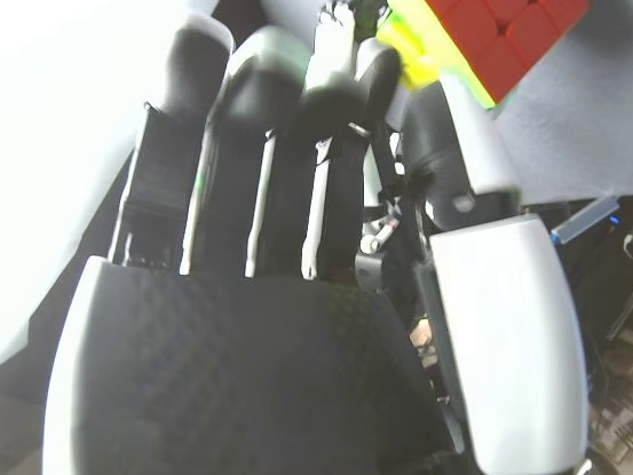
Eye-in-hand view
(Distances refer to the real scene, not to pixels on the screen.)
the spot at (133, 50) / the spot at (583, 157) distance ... 59.3 centimetres
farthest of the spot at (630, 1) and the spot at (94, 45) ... the spot at (94, 45)
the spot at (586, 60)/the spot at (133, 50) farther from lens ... the spot at (133, 50)
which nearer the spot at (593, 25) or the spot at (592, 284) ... the spot at (593, 25)
